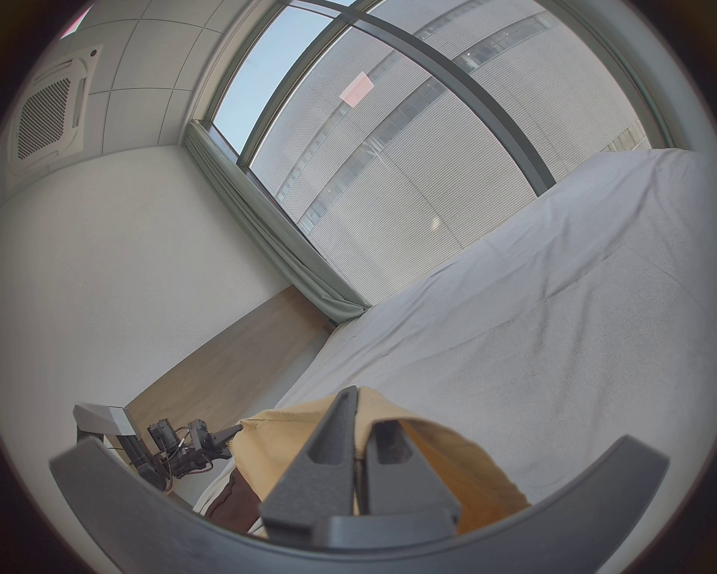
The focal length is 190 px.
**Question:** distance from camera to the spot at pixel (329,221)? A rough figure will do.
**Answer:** About 128 centimetres

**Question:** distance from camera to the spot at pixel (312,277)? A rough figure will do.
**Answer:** About 131 centimetres

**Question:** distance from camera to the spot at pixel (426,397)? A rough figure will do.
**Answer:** About 33 centimetres

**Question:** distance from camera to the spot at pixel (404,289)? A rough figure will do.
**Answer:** About 109 centimetres

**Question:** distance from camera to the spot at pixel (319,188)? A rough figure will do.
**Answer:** About 121 centimetres

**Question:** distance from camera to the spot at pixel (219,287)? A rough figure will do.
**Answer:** About 106 centimetres

